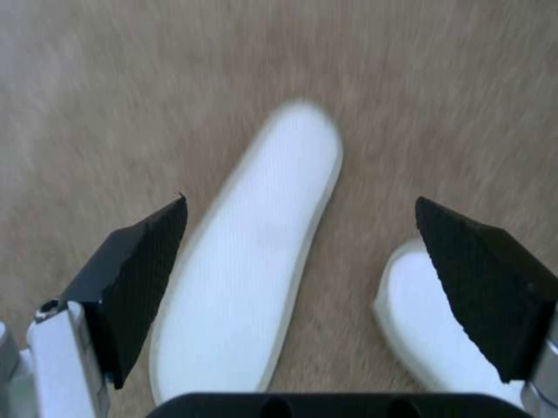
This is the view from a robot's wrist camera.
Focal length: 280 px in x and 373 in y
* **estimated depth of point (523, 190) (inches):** 10
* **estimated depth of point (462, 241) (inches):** 4
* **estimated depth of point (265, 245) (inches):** 10
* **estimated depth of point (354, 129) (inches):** 11
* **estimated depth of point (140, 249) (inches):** 3
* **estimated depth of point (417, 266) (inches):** 9
